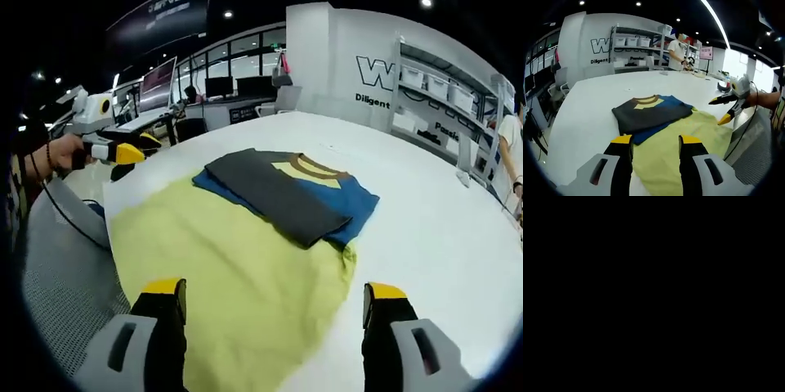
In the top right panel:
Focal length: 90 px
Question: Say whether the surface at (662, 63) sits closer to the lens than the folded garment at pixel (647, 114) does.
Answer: no

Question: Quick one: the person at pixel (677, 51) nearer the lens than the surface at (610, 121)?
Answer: no

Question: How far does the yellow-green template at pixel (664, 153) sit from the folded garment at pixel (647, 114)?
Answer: approx 16.2 cm

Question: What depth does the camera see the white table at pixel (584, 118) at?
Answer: About 24.9 cm.

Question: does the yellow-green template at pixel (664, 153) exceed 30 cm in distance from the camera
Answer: no

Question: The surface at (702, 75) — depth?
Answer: Around 144.6 cm.

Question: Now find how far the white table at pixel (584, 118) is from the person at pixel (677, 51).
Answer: Close to 179.9 cm.

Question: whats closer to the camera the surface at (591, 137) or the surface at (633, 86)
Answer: That would be the surface at (591, 137).

